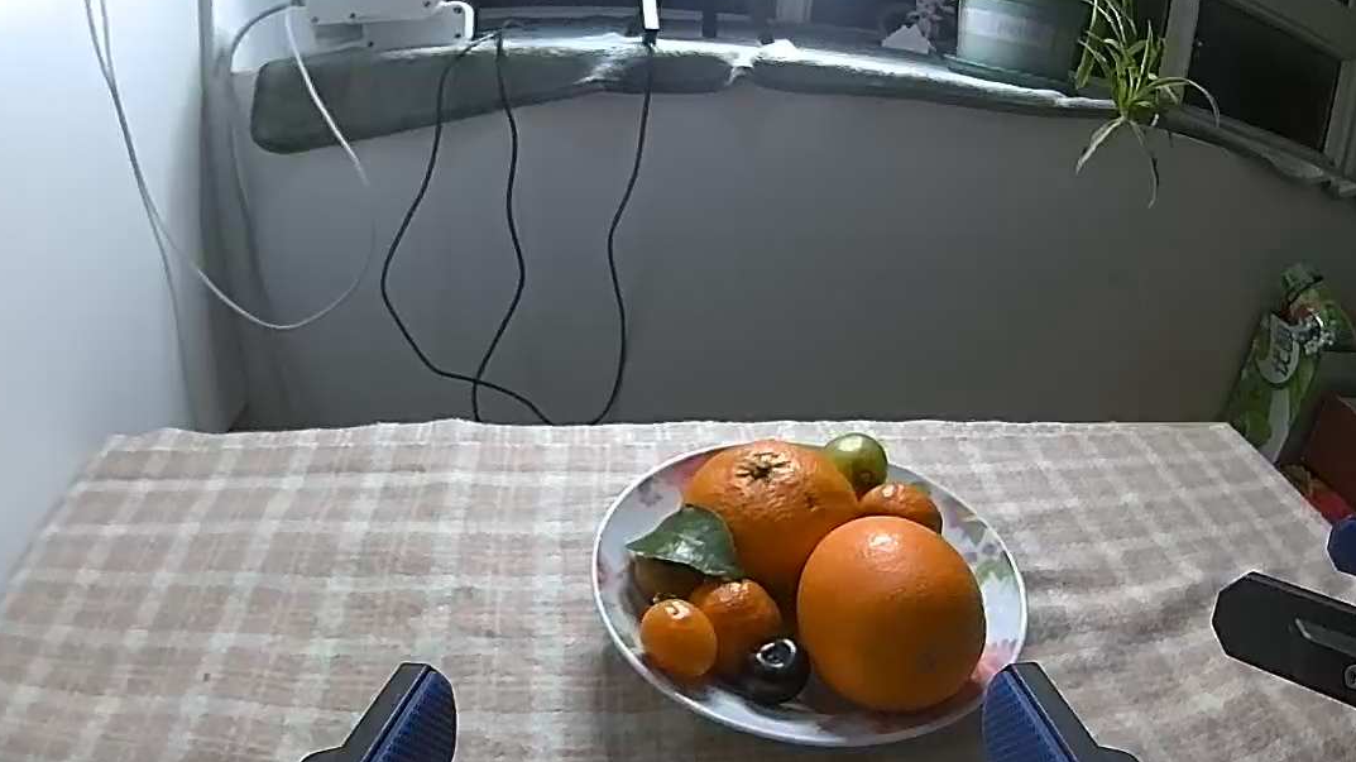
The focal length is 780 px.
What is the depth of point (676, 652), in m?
0.256
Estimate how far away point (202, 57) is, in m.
0.491
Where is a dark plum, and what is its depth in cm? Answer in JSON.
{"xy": [775, 667], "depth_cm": 26.0}
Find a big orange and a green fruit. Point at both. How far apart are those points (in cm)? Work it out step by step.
Big orange: at (891, 616), depth: about 23.7 cm
Green fruit: at (857, 455), depth: about 34.8 cm
Gap across the image: about 5.2 cm
Depth gap = 34.8 - 23.7 = 11.1 cm
Total distance = sqrt(gap across the image^2 + depth gap^2) = sqrt(5.2^2 + 11.1^2) = 12.3 cm
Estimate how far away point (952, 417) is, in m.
0.828
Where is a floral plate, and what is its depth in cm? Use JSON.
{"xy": [1001, 565], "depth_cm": 31.9}
